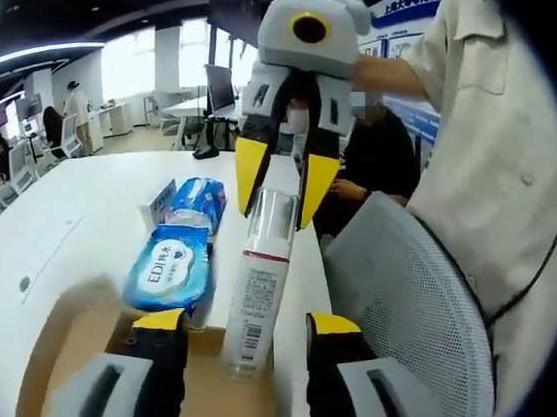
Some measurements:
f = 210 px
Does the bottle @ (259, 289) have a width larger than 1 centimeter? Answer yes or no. Yes.
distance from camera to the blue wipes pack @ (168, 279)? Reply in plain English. Close to 27 centimeters.
